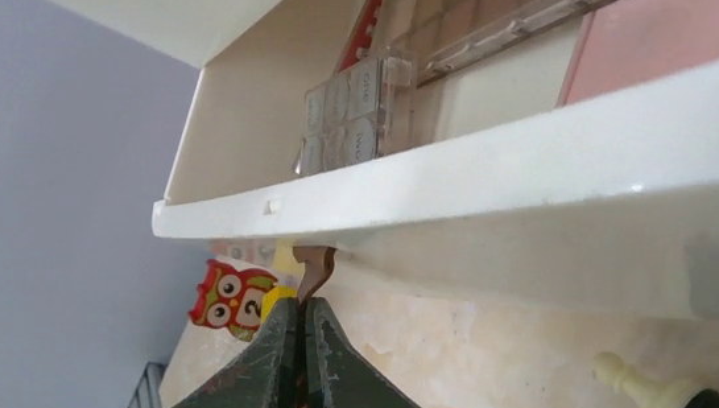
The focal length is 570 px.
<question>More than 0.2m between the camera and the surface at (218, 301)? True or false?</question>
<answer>True.</answer>
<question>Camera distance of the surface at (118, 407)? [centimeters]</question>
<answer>About 68.8cm.</answer>
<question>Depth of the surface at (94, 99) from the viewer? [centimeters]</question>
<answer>About 57.1cm.</answer>
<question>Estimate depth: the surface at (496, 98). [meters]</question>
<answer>About 0.184m.</answer>
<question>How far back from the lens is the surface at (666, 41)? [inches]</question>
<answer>About 5.7in.</answer>
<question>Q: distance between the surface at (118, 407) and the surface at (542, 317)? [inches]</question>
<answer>About 24.4in.</answer>
